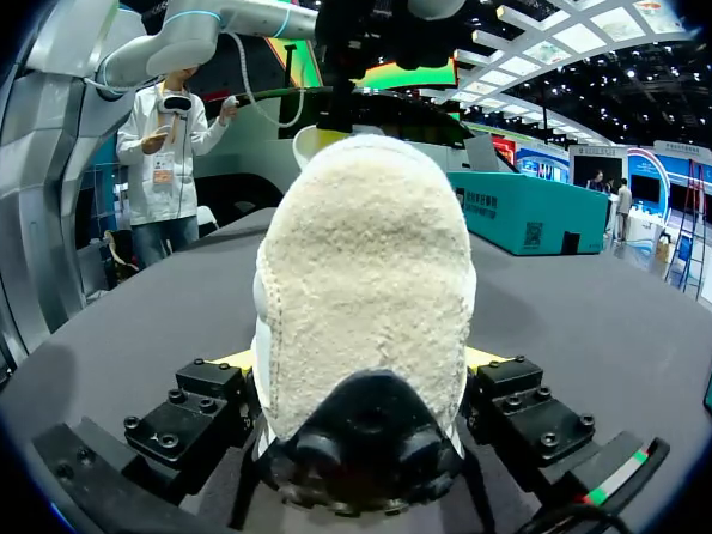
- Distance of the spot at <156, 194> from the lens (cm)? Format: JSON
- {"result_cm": 78.2}
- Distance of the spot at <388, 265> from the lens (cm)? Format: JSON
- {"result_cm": 6.4}
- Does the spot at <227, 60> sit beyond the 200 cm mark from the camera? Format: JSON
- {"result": true}
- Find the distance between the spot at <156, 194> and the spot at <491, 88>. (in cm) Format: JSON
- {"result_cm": 793.6}
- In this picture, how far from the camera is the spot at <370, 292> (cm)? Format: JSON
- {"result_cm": 6.3}
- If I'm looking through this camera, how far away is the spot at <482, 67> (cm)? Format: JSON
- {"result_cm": 448.0}
